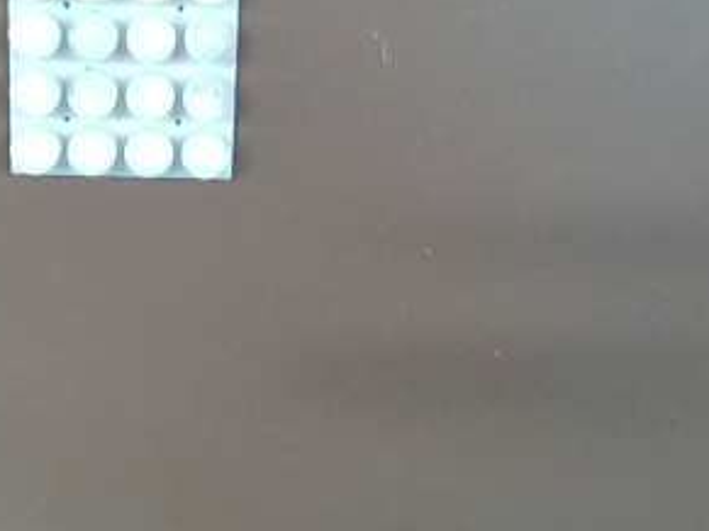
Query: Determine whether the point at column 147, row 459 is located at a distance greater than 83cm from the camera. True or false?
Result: false
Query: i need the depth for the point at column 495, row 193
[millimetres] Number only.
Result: 576
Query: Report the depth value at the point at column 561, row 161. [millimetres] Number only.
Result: 578
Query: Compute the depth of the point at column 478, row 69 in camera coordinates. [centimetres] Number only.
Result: 55.4
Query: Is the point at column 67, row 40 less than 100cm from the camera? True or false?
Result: true
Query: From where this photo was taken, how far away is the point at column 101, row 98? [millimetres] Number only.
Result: 514
